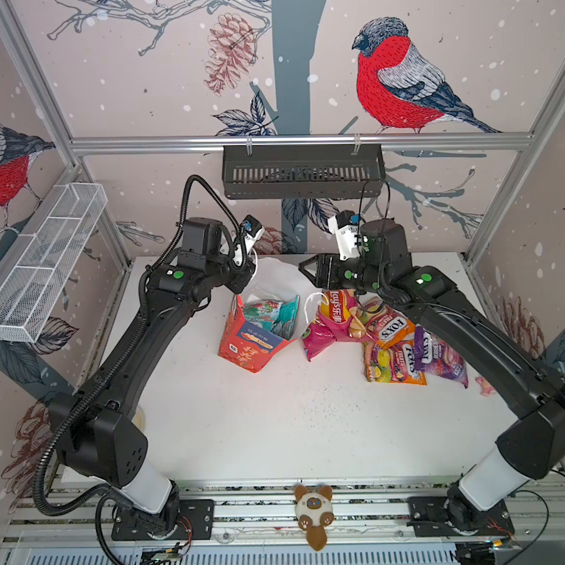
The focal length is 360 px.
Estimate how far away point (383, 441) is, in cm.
85.3
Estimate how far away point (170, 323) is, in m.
0.53
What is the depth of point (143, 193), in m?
1.09
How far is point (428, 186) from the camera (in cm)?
107.8
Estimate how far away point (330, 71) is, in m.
0.85
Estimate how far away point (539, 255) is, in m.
0.93
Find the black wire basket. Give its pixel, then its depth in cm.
(246, 174), 95.1 cm
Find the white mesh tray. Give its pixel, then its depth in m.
(22, 304), 0.726 m
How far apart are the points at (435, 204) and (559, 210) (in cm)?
32.6
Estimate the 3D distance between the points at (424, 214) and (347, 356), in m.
0.53
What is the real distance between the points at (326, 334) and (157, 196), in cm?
64.1
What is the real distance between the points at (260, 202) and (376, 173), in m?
0.36
